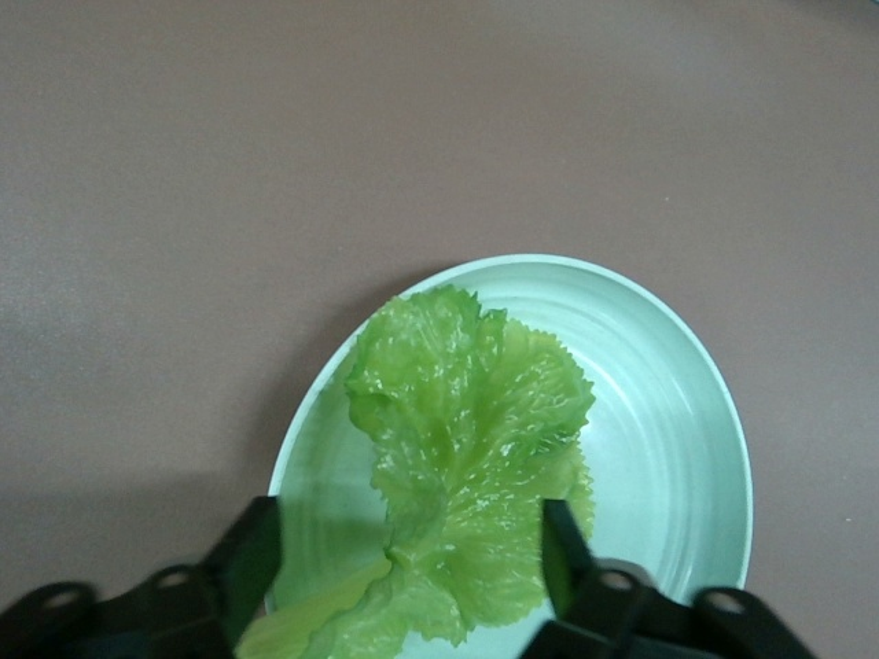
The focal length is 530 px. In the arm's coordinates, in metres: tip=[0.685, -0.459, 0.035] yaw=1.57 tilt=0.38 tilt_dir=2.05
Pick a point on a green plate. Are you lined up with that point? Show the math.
Green plate: at (664, 438)
Spot straight below the gripper: (409, 535)
Gap right in the image ≈ 0.121 m
Gap up in the image ≈ 0.021 m
Image right, in the arm's axes = (cos(yaw), sin(yaw)) = (cos(1.57), sin(1.57)) = (0.001, 1.000)
Image up, in the arm's axes = (-sin(yaw), cos(yaw)) = (-1.000, 0.001)
Move = gap right * image right + gap up * image up = 0.121 * (0.001, 1.000) + 0.021 * (-1.000, 0.001) = (-0.021, 0.121) m
Target = tip + move = (0.685, -0.459) + (-0.021, 0.121) = (0.664, -0.338) m
Length of the move = sqrt((-0.021)^2 + 0.121^2) = 0.123 m
Lined up (within 0.02 m)? 0.123 >= 0.02, so no
